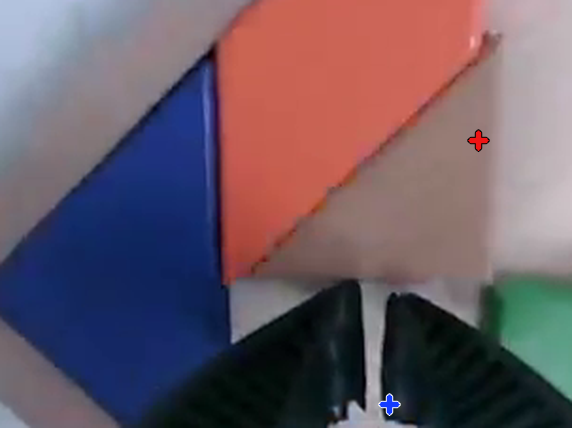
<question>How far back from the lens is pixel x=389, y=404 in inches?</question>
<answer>4.6</answer>
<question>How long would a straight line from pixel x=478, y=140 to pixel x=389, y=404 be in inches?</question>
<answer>1.5</answer>
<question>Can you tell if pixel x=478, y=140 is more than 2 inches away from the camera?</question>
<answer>yes</answer>
